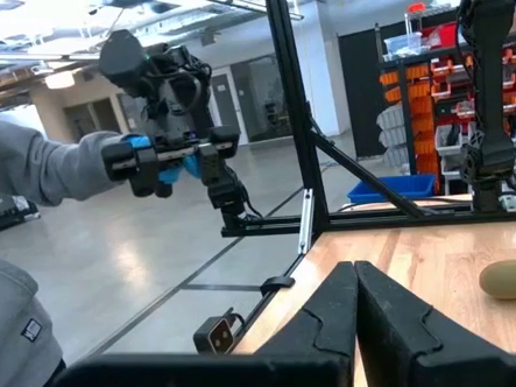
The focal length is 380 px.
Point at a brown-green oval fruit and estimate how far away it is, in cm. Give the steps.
Position in the image: (508, 278)
Opposite edges: (509, 260), (509, 298)
Size in the image = 298 - 260 = 38 px
True size ≈ 5.2 cm
Depth = focal length * true size / size in the image = 380 * 5.2 / 38 = 52.0 cm
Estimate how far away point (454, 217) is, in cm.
77.2
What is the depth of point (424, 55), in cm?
245.7
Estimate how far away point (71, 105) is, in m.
5.10
